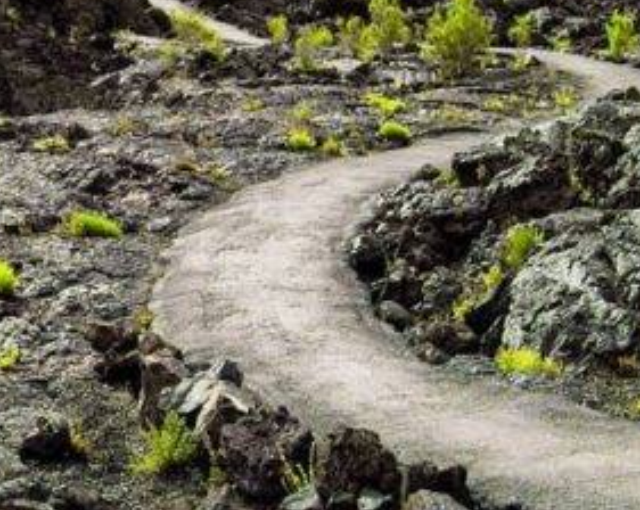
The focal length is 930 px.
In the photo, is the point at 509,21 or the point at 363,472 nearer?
the point at 363,472

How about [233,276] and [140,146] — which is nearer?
[233,276]

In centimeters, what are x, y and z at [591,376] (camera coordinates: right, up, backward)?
(357, -157, -1387)

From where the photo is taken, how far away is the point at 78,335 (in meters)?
15.7

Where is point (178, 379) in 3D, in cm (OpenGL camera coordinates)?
(-202, -174, -1342)

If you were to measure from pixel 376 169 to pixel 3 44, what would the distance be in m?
15.8

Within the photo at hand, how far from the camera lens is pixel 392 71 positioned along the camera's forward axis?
3802cm

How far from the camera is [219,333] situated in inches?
611

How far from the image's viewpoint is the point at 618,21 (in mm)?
42333

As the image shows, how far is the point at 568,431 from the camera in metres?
12.2

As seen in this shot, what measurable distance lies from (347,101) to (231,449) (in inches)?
899

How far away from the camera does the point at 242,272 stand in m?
18.3

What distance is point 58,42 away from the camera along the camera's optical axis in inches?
1356

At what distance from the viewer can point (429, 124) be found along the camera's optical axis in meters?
30.5

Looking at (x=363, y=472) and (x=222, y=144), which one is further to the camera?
(x=222, y=144)

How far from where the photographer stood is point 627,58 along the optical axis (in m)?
41.4

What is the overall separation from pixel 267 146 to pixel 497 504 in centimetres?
1814

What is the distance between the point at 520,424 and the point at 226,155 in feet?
51.1

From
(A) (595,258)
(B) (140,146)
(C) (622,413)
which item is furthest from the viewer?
(B) (140,146)

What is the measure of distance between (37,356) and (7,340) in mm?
696

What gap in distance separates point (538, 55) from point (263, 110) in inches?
636

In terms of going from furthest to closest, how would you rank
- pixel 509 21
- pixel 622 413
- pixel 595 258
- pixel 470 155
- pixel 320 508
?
pixel 509 21 > pixel 470 155 > pixel 595 258 > pixel 622 413 > pixel 320 508

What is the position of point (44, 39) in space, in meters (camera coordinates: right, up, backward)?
(-10.51, 8.21, -34.06)
